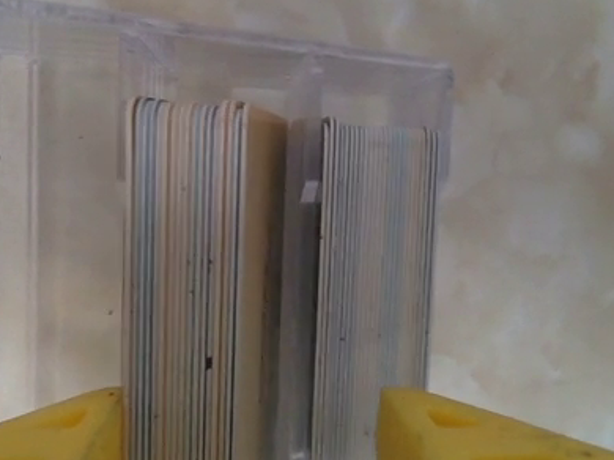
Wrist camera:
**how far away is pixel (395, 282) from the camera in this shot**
That's 4.0 inches.

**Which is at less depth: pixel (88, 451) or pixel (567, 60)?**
Pixel (88, 451), I think.

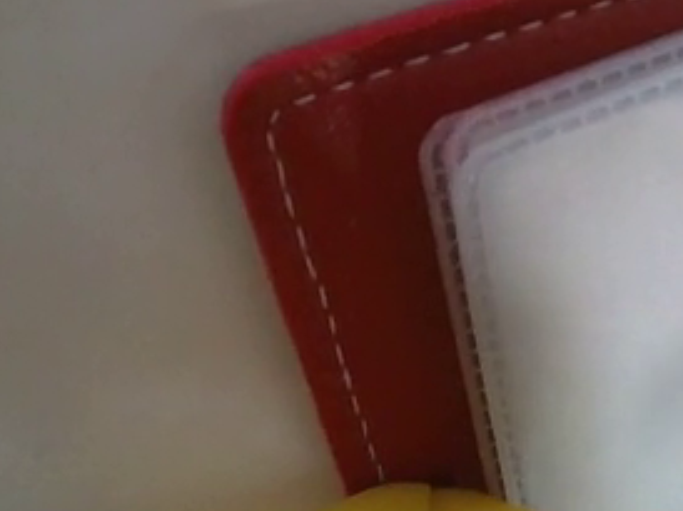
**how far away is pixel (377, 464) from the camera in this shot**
That's 3.6 inches.

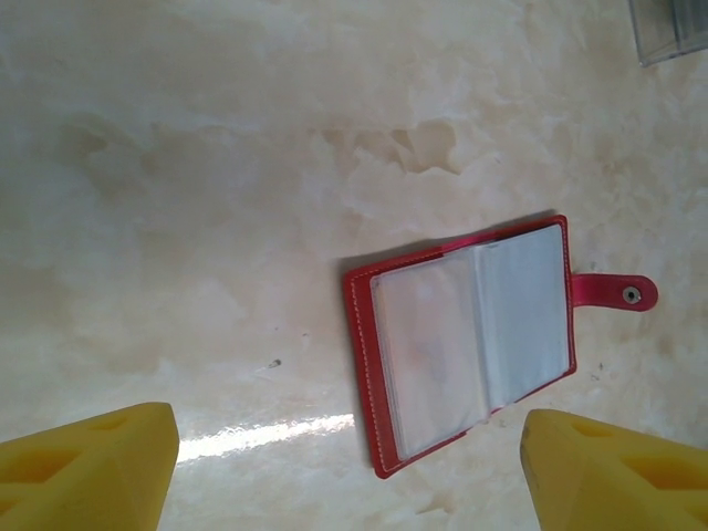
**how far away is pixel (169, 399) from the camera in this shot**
That's 6.6 inches.

